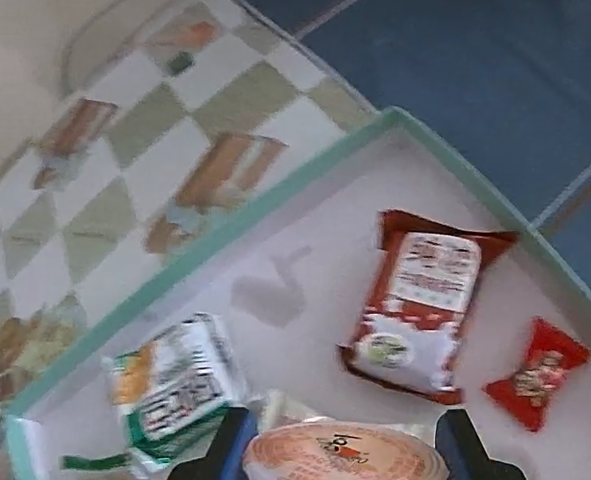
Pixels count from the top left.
What's the difference between how far the spot at (64, 315) is and how far the spot at (143, 409) is from the camera in inches?
Answer: The camera's distance to the spot at (64, 315) is greater than its distance to the spot at (143, 409) by 3.7 inches.
The spot at (64, 315) is how far from the spot at (520, 392) in inches?
Answer: A straight line from the spot at (520, 392) to the spot at (64, 315) would be 11.1 inches long.
Which would the camera see as farther away: the spot at (557, 49) or the spot at (520, 392)?
Answer: Comparing the spot at (520, 392) and the spot at (557, 49), the more distant object is the spot at (557, 49).
How far is the spot at (158, 219) from me, looking through this camera in inches?
Answer: The spot at (158, 219) appears at a camera distance of 12.1 inches.
